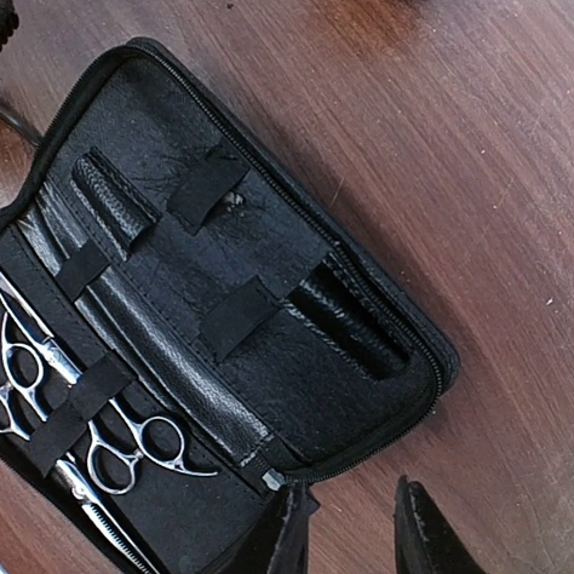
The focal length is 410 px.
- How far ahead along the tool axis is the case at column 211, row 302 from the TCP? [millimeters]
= 95
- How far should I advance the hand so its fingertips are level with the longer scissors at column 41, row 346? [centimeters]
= 7
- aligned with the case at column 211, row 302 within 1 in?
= no
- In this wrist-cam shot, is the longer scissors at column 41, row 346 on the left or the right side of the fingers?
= left
